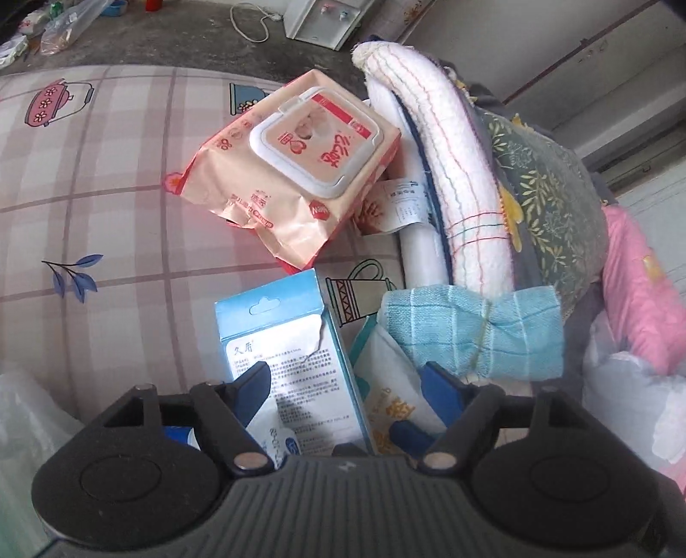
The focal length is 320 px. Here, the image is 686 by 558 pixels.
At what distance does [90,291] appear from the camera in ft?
0.503

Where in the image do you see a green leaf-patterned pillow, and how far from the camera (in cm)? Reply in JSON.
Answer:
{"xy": [553, 201], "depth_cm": 28.7}

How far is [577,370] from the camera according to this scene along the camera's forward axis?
34.7cm

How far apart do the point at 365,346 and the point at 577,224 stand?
31.3cm

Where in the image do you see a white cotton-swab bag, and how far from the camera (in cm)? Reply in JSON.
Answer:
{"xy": [386, 378], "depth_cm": 19.3}

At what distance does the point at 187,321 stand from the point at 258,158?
0.109 metres

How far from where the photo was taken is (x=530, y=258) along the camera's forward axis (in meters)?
0.255

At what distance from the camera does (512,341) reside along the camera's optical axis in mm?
198

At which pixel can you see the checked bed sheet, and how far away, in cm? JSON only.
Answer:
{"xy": [107, 214], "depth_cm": 16.8}

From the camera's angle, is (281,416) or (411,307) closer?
(281,416)

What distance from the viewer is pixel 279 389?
15.5 cm

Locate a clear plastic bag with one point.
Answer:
[25,421]

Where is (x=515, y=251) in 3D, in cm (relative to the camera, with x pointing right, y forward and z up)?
(14.6, 24.3, 3.4)

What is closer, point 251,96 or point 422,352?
point 422,352

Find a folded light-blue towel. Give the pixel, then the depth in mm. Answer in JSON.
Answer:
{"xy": [471, 335], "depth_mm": 209}

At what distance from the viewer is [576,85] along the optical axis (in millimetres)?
1448

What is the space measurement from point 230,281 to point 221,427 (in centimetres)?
14.1

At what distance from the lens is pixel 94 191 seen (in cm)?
16.6

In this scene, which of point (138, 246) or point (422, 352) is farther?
point (422, 352)

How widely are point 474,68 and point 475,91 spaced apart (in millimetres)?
1579

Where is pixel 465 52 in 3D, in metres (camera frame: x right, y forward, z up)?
(0.685, 1.332, 1.354)

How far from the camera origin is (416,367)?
0.706 feet

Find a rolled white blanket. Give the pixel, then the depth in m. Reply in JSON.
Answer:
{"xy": [446, 163], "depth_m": 0.266}
